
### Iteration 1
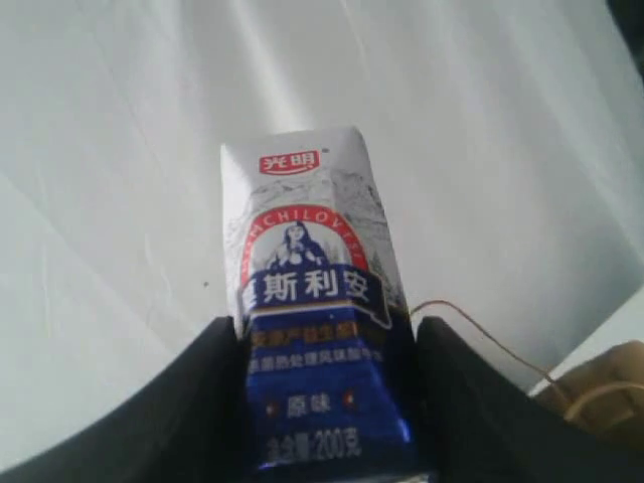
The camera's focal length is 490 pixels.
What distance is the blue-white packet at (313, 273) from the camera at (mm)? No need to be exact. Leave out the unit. 103
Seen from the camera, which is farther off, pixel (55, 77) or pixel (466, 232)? pixel (466, 232)

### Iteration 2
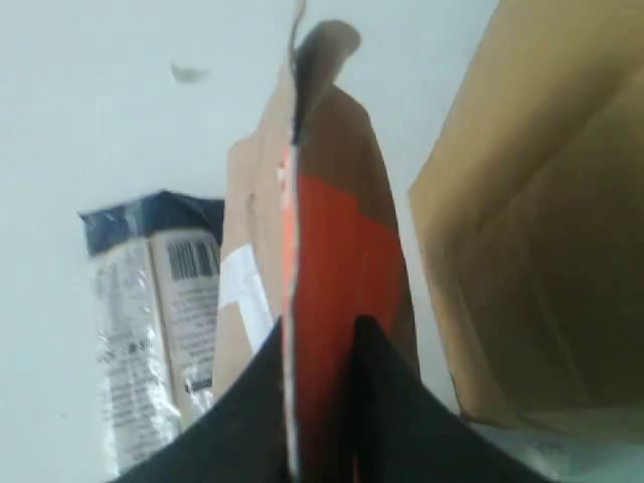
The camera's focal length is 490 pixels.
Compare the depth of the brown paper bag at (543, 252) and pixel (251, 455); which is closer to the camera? pixel (251, 455)
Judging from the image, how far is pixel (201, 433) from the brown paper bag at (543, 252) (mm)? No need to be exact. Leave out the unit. 132
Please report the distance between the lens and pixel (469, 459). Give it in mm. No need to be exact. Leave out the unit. 63
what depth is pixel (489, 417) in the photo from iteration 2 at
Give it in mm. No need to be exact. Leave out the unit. 256
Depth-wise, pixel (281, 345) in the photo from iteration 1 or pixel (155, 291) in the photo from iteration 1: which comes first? pixel (281, 345) in the photo from iteration 1

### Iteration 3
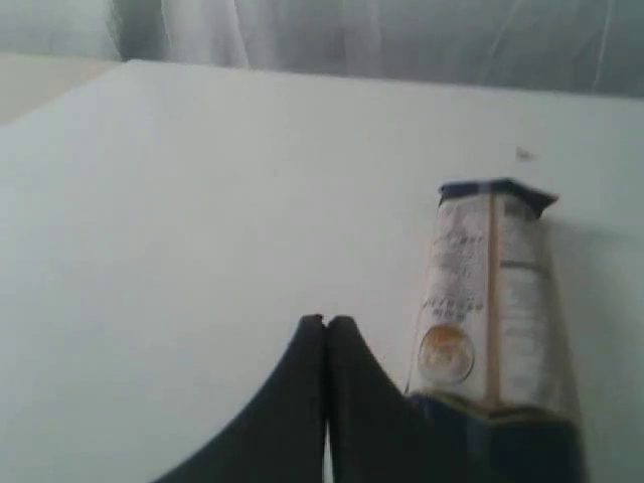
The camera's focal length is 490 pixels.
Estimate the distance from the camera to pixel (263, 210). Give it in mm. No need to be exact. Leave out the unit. 468
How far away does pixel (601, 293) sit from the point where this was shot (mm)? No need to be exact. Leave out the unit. 358
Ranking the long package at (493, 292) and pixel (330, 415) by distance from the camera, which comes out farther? long package at (493, 292)
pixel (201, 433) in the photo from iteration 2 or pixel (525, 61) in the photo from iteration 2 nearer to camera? pixel (201, 433) in the photo from iteration 2
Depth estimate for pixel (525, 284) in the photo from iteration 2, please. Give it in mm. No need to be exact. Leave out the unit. 182

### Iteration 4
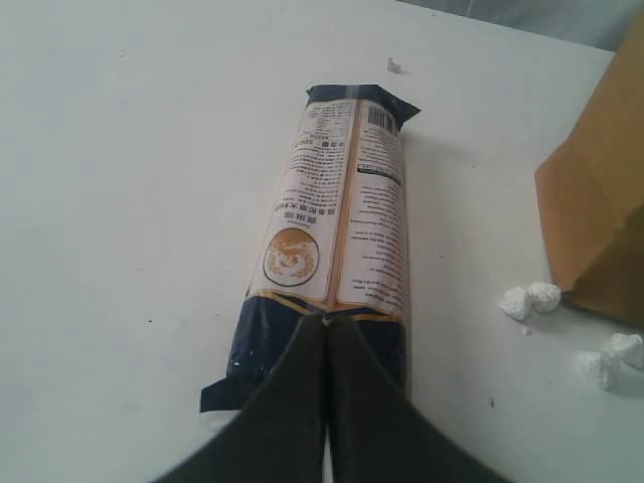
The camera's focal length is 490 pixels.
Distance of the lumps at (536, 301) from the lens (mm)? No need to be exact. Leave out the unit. 307
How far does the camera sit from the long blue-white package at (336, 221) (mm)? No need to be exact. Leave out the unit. 295
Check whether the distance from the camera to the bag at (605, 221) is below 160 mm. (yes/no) no
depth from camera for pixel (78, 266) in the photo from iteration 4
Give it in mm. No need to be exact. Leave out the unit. 281
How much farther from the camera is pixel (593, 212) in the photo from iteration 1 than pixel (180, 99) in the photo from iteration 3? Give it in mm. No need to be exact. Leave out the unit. 109
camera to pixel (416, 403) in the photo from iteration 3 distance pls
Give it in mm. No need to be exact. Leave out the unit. 264
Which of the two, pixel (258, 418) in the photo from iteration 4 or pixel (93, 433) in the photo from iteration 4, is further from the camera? pixel (93, 433) in the photo from iteration 4
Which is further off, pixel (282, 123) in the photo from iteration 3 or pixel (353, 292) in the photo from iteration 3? pixel (282, 123) in the photo from iteration 3
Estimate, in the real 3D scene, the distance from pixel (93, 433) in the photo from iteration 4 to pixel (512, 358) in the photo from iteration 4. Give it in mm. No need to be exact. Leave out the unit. 221
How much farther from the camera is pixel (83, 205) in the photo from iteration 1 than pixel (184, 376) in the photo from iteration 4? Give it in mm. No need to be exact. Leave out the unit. 371
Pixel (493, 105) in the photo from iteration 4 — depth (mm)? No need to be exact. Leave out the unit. 500
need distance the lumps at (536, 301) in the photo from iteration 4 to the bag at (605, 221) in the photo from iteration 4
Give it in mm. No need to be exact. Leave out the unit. 61
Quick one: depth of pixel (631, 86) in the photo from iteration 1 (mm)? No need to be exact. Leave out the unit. 808
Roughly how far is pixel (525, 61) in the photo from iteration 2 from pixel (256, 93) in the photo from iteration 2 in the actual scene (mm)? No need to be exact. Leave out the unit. 252
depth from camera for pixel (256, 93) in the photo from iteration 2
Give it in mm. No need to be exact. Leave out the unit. 376
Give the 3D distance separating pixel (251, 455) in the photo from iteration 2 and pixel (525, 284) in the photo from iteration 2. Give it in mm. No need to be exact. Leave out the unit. 144
